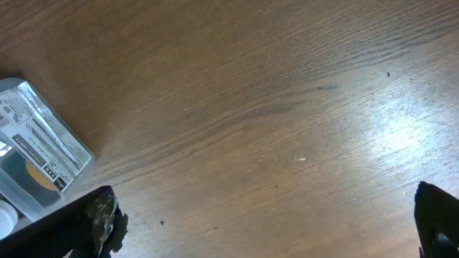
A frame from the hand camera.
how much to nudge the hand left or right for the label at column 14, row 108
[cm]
19.5 centimetres to the left.
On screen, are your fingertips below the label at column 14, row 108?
Yes.
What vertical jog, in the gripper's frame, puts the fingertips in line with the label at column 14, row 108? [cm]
3.2 centimetres down.
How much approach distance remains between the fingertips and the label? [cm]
13.2 centimetres.
